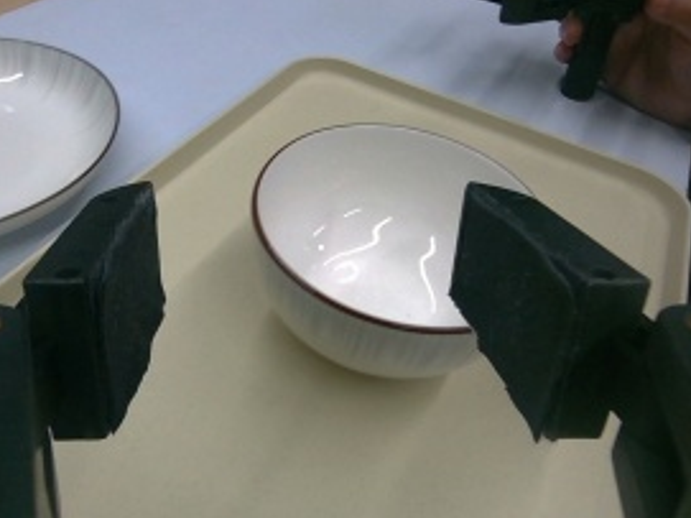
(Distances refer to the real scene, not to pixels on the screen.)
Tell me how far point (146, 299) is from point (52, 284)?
2.5 centimetres

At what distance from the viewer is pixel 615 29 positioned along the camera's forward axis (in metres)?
0.409

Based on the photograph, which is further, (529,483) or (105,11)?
(105,11)

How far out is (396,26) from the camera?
48.8 centimetres

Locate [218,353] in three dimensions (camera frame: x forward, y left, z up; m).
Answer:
(0.232, 0.055, -0.040)

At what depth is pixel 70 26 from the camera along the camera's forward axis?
408mm

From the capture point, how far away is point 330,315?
180 millimetres

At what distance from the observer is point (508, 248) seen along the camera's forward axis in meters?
0.097

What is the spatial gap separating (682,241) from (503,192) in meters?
0.265

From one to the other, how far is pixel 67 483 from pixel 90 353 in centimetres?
14.4

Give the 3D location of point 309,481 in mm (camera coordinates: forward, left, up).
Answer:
(203, 14, -81)

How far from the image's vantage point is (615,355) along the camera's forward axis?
0.084 metres

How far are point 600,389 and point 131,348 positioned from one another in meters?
0.071

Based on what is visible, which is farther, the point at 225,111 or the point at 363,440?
the point at 225,111

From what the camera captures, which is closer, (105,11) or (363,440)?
(363,440)

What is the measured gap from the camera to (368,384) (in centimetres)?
23.6

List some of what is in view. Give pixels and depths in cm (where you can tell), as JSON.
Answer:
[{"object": "bowl", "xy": [370, 241]}, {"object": "tray", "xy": [243, 455], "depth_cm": 20.4}]

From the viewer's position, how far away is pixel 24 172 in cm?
28.4
